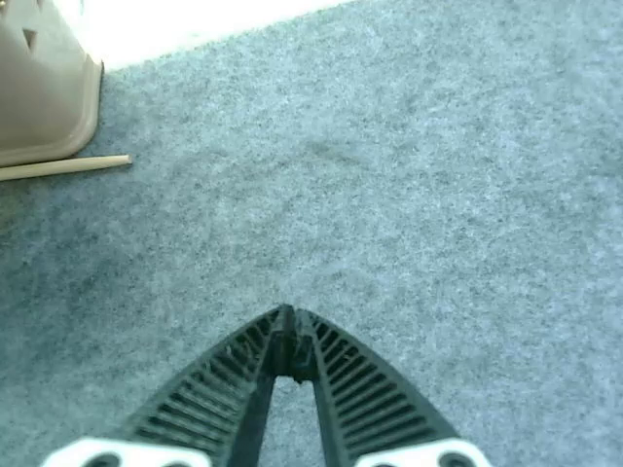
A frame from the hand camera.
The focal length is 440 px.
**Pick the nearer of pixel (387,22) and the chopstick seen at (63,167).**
The chopstick seen at (63,167).

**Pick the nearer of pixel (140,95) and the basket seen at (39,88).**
The basket seen at (39,88).

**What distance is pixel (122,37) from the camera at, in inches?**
9.3in.

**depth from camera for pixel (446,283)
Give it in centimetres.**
17.1cm.

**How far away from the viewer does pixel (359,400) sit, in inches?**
3.5in.

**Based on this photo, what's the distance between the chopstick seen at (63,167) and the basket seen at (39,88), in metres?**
0.035m.

